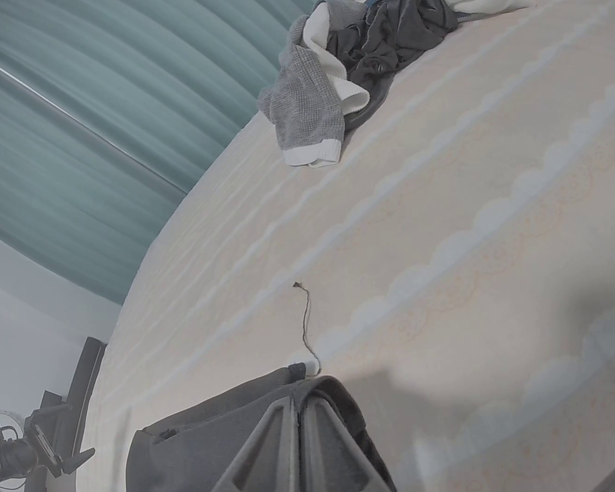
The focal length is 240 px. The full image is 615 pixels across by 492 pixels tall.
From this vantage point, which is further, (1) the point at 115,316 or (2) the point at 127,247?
(1) the point at 115,316

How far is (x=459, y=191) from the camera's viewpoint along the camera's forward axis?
0.426 ft

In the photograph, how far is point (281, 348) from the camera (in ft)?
0.517

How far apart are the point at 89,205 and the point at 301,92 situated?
2041 mm

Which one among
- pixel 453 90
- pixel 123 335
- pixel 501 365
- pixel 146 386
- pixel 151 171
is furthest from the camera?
pixel 151 171

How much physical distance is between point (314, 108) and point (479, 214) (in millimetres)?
212

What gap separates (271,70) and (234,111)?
325 millimetres

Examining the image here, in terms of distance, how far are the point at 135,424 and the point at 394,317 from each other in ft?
1.379

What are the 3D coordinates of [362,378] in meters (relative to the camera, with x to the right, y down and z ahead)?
(0.028, 0.066, 0.109)

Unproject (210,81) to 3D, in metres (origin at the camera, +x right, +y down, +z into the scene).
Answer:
(-0.538, -0.964, 1.198)

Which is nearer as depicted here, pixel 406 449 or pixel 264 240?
pixel 406 449

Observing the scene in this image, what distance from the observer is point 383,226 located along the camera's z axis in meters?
0.157

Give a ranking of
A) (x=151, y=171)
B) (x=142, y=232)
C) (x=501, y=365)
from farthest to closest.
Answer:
1. (x=142, y=232)
2. (x=151, y=171)
3. (x=501, y=365)

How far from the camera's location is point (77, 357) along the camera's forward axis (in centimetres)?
148.5

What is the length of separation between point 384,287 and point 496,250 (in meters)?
0.061

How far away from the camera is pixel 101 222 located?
1540 millimetres

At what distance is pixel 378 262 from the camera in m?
0.144

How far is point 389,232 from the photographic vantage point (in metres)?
0.151

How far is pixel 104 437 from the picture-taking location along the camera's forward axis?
0.347 metres

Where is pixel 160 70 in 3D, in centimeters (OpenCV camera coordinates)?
(-80.8, -103.2, 108.0)

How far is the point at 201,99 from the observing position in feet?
4.092

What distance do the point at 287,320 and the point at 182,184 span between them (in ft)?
5.578

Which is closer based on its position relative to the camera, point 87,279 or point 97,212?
point 97,212
